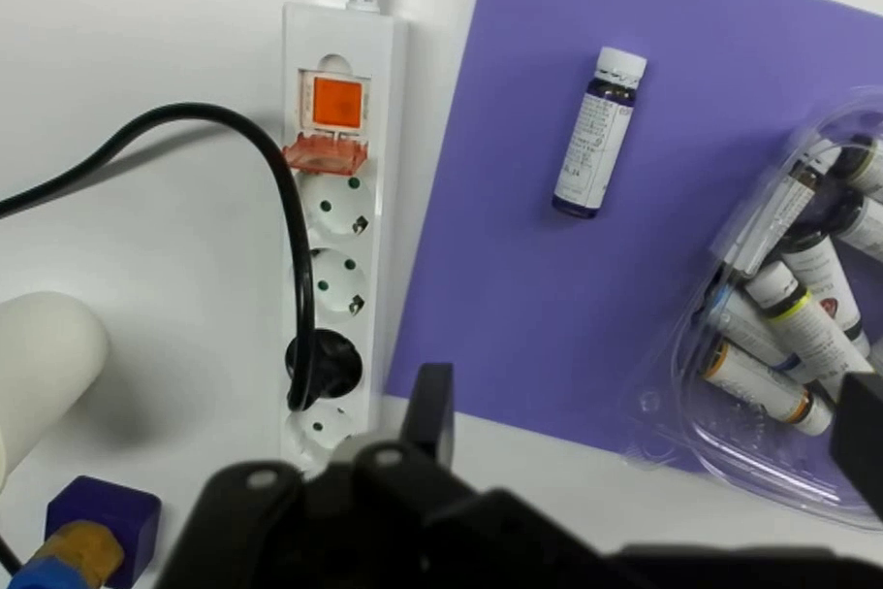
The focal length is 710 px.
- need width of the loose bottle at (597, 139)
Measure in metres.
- Roughly 0.024 m.
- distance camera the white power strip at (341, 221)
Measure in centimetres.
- Looks like 34.8 cm.
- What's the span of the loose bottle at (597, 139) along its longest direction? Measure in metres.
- Somewhere around 0.077 m.
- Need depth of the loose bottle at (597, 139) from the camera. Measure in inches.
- The camera is 13.1 in from the loose bottle at (597, 139).
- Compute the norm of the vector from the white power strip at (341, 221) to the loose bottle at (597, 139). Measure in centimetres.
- It's about 13.0 cm.
